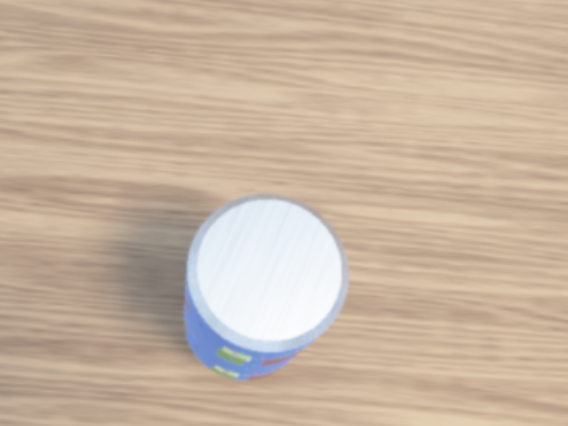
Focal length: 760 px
The spot at pixel column 198, row 307 — depth?

29.7 centimetres

distance camera the can @ column 261, row 285

30.0 centimetres

Estimate the camera's range to the spot at pixel column 563, row 413.

42.6 centimetres

Give the depth of the spot at pixel column 538, row 147 relative to the camera.

47.6 centimetres

What's the depth of the spot at pixel column 525, row 77 in this frame?

49.0 centimetres

